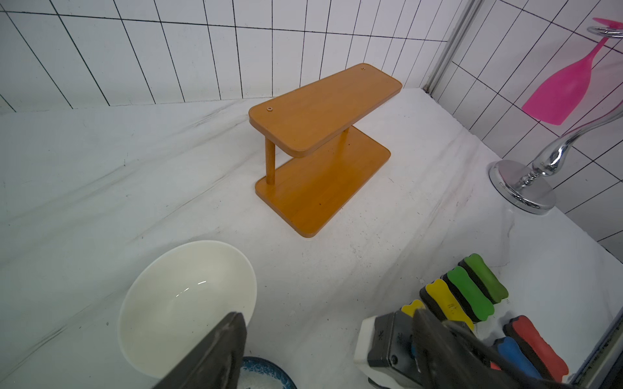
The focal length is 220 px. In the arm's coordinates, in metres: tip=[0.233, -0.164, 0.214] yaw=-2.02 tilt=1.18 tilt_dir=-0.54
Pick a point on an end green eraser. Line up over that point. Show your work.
End green eraser: pixel (483, 277)
Where the gripper would land: (283, 363)
Gap right in the picture ≈ 0.295 m
Gap up in the picture ≈ 0.104 m
Picture right, in the arm's axes = (cos(yaw), sin(yaw)) = (cos(-2.02), sin(-2.02)) = (-0.434, -0.901)
Picture up, in the arm's axes = (-sin(yaw), cos(yaw)) = (0.901, -0.434)
Move = gap right · picture right + gap up · picture up = 0.295 · (-0.434, -0.901) + 0.104 · (0.901, -0.434) = (-0.034, -0.311) m
New position = tip + move = (0.233, -0.164) + (-0.034, -0.311) = (0.199, -0.475) m
Distance to move = √((-0.034)² + (-0.311)²) = 0.313 m
Lined up before the move (within 0.02 m)? 0.313 ≥ 0.02, so no
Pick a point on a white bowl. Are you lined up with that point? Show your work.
White bowl: pixel (198, 284)
Where the gripper would land: (283, 363)
Gap right in the picture ≈ -0.114 m
Gap up in the picture ≈ 0.074 m
Picture right, in the arm's axes = (cos(yaw), sin(yaw)) = (cos(-2.02), sin(-2.02)) = (-0.434, -0.901)
Picture up, in the arm's axes = (-sin(yaw), cos(yaw)) = (0.901, -0.434)
Move = gap right · picture right + gap up · picture up = -0.114 · (-0.434, -0.901) + 0.074 · (0.901, -0.434) = (0.116, 0.071) m
New position = tip + move = (0.233, -0.164) + (0.116, 0.071) = (0.349, -0.093) m
Distance to move = √(0.116² + 0.071²) = 0.136 m
Lined up (within 0.02 m)? 0.136 ≥ 0.02, so no
